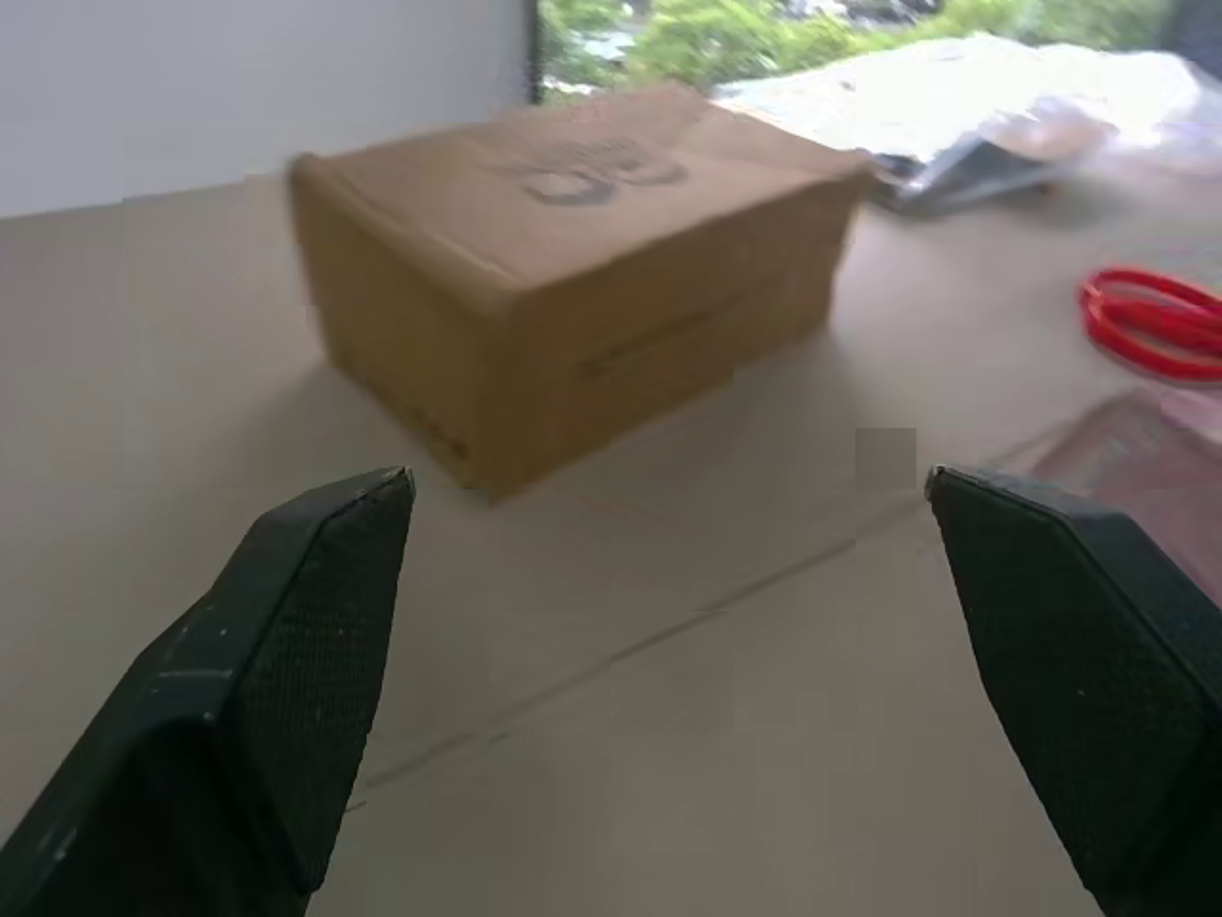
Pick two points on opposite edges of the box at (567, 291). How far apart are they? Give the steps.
Physical size: about 23.3 cm
Edges: (325, 344), (848, 231)
Apparent size = sqrt((848 - 325)^2 + (344 - 231)^2) = 535 px
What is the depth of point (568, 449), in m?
0.287
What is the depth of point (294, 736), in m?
0.064
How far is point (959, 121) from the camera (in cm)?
50.4
